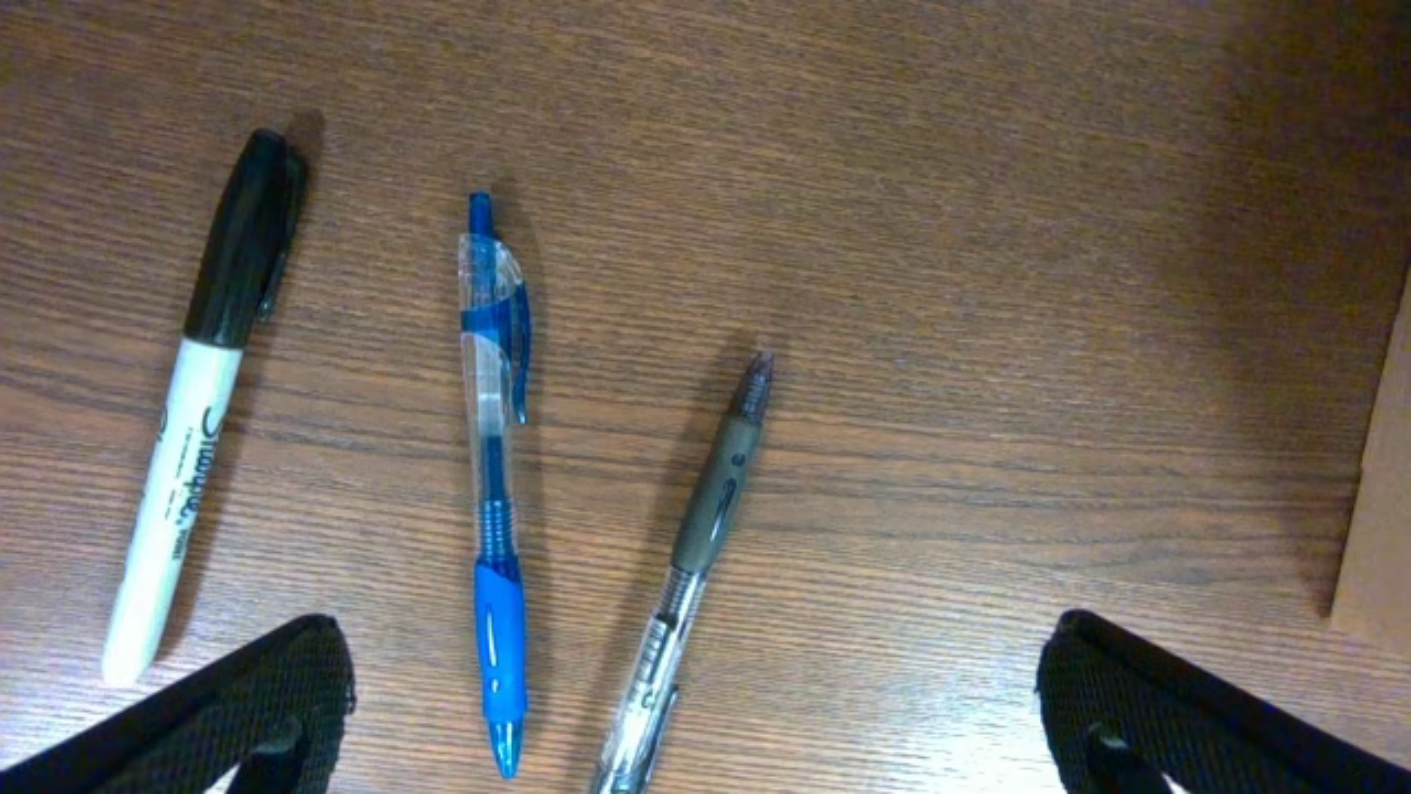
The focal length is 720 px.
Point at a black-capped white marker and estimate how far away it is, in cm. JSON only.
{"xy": [206, 398], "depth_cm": 16.3}
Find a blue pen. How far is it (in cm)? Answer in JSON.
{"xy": [497, 554], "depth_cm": 17.2}
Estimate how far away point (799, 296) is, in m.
0.184
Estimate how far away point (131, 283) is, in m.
0.170
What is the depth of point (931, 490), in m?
0.190
